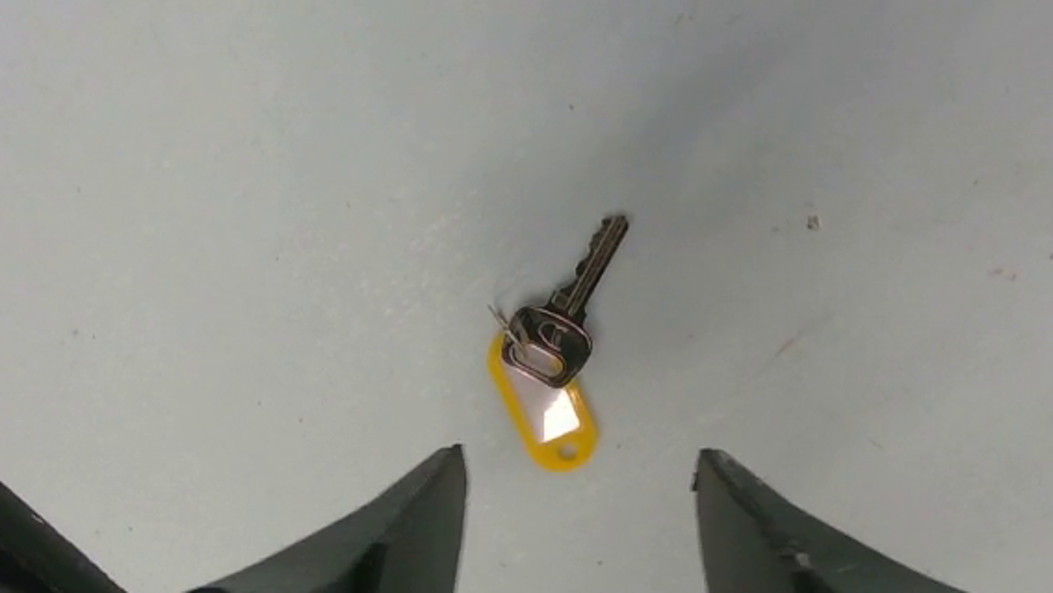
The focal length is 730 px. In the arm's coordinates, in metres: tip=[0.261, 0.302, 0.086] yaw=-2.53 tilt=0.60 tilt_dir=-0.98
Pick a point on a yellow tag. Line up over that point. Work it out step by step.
Yellow tag: pixel (554, 422)
Spot straight below the gripper: (580, 369)
Error right in the picture ≈ -0.008 m
Error up in the picture ≈ -0.019 m
Picture right, in the arm's axes = (cos(yaw), sin(yaw)) = (cos(-2.53), sin(-2.53)) = (-0.819, -0.574)
Picture up, in the arm's axes = (-sin(yaw), cos(yaw)) = (0.574, -0.819)
Move = error right × picture right + error up × picture up = -0.008 × (-0.819, -0.574) + (-0.019) × (0.574, -0.819) = (-0.004, 0.020) m
New position = tip + move = (0.261, 0.302) + (-0.004, 0.020) = (0.257, 0.322) m
Distance to move = √((-0.004)² + 0.020²) = 0.02040 m
Lined up before the move (within 0.02 m)? 0.02040 ≥ 0.02, so no
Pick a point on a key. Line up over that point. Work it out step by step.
Key: pixel (546, 344)
Spot straight below the gripper: (580, 369)
Error right in the picture ≈ -0.009 m
Error up in the picture ≈ 0.008 m
Picture right, in the arm's axes = (cos(yaw), sin(yaw)) = (cos(-2.53), sin(-2.53)) = (-0.819, -0.574)
Picture up, in the arm's axes = (-sin(yaw), cos(yaw)) = (0.574, -0.819)
Move = error right × picture right + error up × picture up = -0.009 × (-0.819, -0.574) + 0.008 × (0.574, -0.819) = (0.012, -0.001) m
New position = tip + move = (0.261, 0.302) + (0.012, -0.001) = (0.273, 0.301) m
Distance to move = √(0.012² + (-0.001)²) = 0.012 m
Lined up before the move (within 0.02 m)? 0.012 < 0.02, so yes
